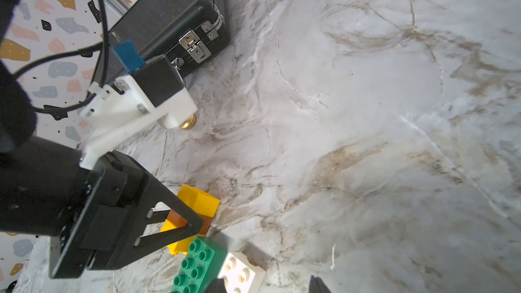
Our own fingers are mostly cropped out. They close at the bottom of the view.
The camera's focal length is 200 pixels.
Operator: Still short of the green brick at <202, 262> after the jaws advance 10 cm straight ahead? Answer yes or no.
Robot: No.
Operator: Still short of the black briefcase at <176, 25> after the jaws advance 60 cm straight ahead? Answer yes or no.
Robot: No.
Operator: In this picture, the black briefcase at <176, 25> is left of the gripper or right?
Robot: Left.
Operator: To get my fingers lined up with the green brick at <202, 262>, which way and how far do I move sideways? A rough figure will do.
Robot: 0.06 m left.
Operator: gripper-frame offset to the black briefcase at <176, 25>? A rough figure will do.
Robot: 0.13 m left, 0.13 m up, 0.27 m forward.
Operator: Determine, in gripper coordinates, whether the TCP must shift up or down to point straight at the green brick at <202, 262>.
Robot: Down.
